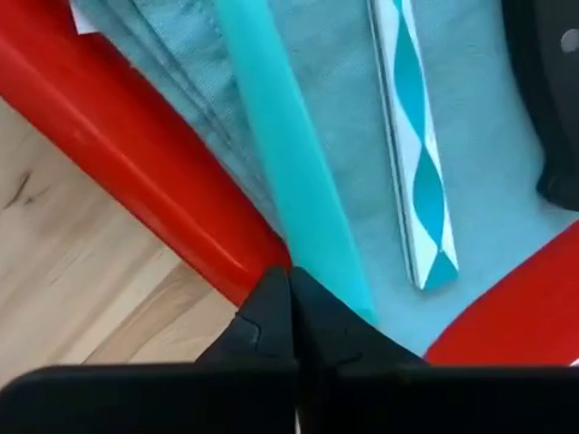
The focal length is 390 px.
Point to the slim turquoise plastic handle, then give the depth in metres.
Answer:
(290,169), 0.112 metres

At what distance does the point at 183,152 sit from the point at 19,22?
0.049m

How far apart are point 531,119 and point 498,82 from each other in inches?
0.75

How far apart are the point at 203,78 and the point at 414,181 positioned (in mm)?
70

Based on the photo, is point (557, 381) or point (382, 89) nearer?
point (557, 381)

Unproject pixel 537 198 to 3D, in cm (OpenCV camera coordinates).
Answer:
(9.0, -0.7, 14.9)

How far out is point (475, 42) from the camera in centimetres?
12.1

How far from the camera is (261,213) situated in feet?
0.402

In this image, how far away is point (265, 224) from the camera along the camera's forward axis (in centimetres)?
12.4

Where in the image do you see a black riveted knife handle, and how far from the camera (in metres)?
(567, 109), 0.127 metres

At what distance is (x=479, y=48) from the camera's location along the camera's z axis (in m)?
0.122

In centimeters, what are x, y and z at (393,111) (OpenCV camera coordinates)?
(3.0, -3.1, 11.7)

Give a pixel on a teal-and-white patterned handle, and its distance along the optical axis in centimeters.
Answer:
(415, 169), 12.4 centimeters

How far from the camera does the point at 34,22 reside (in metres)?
0.088

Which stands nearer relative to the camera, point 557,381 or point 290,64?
point 557,381

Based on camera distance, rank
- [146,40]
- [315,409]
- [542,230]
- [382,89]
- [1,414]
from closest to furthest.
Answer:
[1,414], [315,409], [146,40], [382,89], [542,230]

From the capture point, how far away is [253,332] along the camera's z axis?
6.8 centimetres

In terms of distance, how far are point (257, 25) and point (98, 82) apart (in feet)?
0.142

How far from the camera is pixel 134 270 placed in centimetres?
12.7

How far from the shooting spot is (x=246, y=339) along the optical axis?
6.5 centimetres
